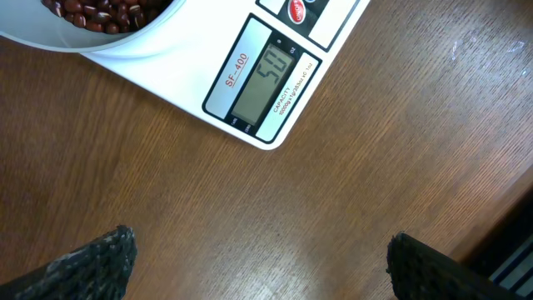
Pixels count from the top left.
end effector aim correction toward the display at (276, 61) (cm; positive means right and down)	(0.7, -4.7)
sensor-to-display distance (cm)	17.6
